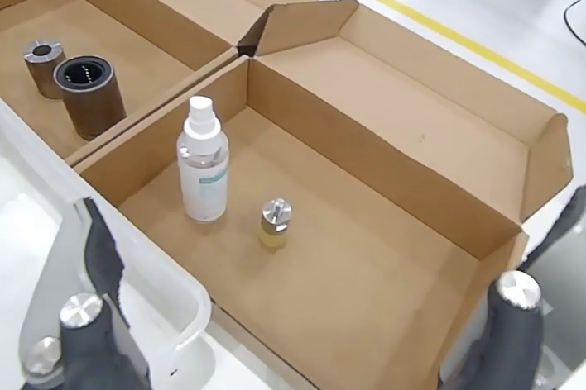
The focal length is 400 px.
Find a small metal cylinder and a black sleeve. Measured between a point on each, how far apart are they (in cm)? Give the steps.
Small metal cylinder: at (40, 64), depth ≈ 38.7 cm
Black sleeve: at (88, 95), depth ≈ 35.5 cm
Difference across the image ≈ 7.8 cm
Depth difference = 38.7 - 35.5 = 3.2 cm
Total distance = √(difference across the image² + depth difference²) = √(7.8² + 3.2²) = 8.4 cm
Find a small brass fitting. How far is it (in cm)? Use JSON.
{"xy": [276, 225], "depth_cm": 33.6}
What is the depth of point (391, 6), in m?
1.791
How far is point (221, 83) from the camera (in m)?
0.401
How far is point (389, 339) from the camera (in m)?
0.336
